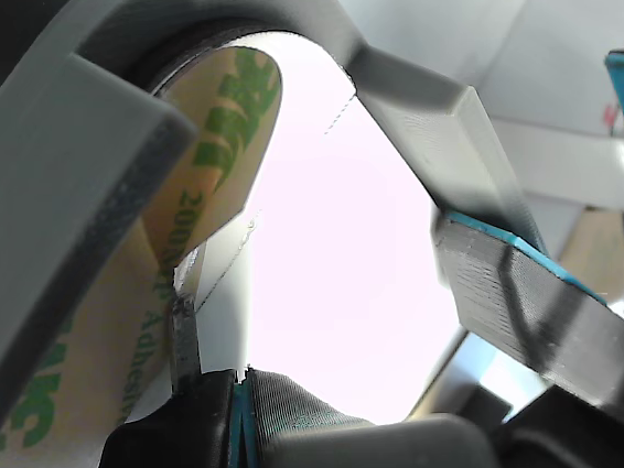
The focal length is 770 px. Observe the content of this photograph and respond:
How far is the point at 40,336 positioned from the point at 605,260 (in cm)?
28.7

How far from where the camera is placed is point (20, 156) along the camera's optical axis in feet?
0.263

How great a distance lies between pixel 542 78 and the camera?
0.332m

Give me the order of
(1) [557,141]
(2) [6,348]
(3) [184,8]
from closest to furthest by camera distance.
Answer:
(2) [6,348]
(3) [184,8]
(1) [557,141]

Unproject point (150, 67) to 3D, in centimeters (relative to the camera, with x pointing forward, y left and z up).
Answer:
(9.3, 2.0, 2.1)

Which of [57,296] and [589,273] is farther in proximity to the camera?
[589,273]

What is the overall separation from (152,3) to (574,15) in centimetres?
29.1

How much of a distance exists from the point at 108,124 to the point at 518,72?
295 millimetres

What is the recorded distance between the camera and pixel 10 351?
72 mm

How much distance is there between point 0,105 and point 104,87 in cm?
1.7

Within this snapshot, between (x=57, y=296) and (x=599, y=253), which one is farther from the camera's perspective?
(x=599, y=253)

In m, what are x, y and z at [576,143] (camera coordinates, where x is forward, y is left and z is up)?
(0.300, -0.111, 0.038)

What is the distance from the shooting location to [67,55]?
85mm

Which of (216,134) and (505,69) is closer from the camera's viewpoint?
(216,134)

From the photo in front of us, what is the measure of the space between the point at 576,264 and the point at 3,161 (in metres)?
0.279

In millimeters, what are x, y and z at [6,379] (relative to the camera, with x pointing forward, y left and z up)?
(73, 32, -15)

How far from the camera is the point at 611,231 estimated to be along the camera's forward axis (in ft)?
1.015

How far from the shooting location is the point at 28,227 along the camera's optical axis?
0.076 m

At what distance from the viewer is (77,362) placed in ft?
0.325

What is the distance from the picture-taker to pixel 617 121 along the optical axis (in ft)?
0.999

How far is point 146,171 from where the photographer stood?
7.5 cm

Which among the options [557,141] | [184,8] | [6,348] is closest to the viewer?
[6,348]
